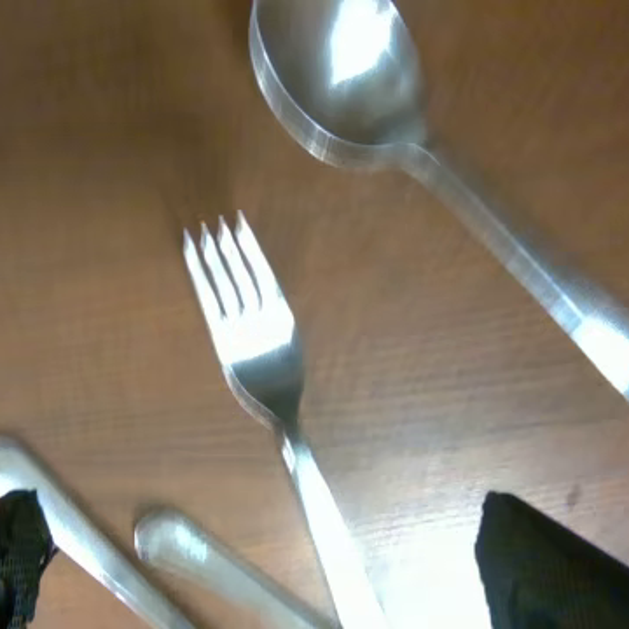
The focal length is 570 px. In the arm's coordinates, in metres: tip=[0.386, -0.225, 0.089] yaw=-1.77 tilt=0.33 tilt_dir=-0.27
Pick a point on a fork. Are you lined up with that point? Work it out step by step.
Fork: pixel (250, 322)
Going straight down, the gripper lands at: (249, 386)
Offset right in the image ≈ 0.001 m
Offset up in the image ≈ 0.023 m
Image right, in the arm's axes = (cos(yaw), sin(yaw)) = (cos(-1.77), sin(-1.77)) = (-0.198, -0.980)
Image up, in the arm's axes = (-sin(yaw), cos(yaw)) = (0.980, -0.198)
Move = offset right × image right + offset up × image up = 0.001 × (-0.198, -0.980) + 0.023 × (0.980, -0.198) = (0.022, -0.006) m
New position = tip + move = (0.386, -0.225) + (0.022, -0.006) = (0.408, -0.231) m
Length of the move = √(0.022² + (-0.006)²) = 0.023 m
Lined up (within 0.02 m)? 0.023 ≥ 0.02, so no
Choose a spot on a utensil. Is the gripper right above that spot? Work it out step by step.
Utensil: pixel (332, 49)
Going straight down, the gripper lands at: (249, 386)
Offset right in the image ≈ 0.026 m
Offset up in the image ≈ 0.109 m
Image right, in the arm's axes = (cos(yaw), sin(yaw)) = (cos(-1.77), sin(-1.77)) = (-0.198, -0.980)
Image up, in the arm's axes = (-sin(yaw), cos(yaw)) = (0.980, -0.198)
Move = offset right × image right + offset up × image up = 0.026 × (-0.198, -0.980) + 0.109 × (0.980, -0.198) = (0.102, -0.047) m
New position = tip + move = (0.386, -0.225) + (0.102, -0.047) = (0.488, -0.272) m
Length of the move = √(0.102² + (-0.047)²) = 0.112 m
Lined up (within 0.02 m)? 0.112 ≥ 0.02, so no
